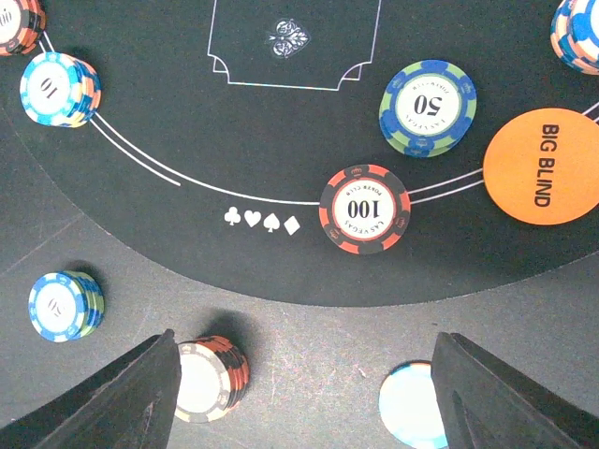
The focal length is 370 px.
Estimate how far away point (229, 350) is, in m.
0.187
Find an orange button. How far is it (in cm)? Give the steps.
Pixel: (541, 158)
Edge pixels: (540, 109), (540, 224)
Size in the image = 224 - 109 = 115 px
Physical size: about 4.8 cm
Depth = focal length * physical size / size in the image = 370 * 4.8 / 115 = 15.4 cm
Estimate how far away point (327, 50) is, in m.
0.179
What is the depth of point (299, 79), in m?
0.182
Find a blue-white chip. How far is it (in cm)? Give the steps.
Pixel: (57, 298)
Edge pixels: (57, 273), (57, 341)
Size in the image = 341 - 273 = 68 px
Physical size: about 3.9 cm
Depth = focal length * physical size / size in the image = 370 * 3.9 / 68 = 21.2 cm
